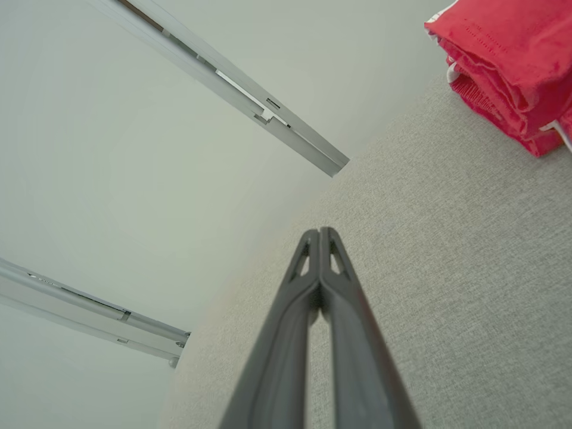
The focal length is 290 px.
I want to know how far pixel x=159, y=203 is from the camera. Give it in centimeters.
~91.2 centimeters.
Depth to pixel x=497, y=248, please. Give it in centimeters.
~18.2 centimeters.
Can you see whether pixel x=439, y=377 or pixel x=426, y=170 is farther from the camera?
Pixel x=426, y=170.
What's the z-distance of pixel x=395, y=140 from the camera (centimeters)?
~36.6 centimeters.
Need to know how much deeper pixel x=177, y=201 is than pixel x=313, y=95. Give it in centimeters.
~22.1 centimeters.
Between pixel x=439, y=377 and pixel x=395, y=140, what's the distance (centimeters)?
~27.8 centimeters.
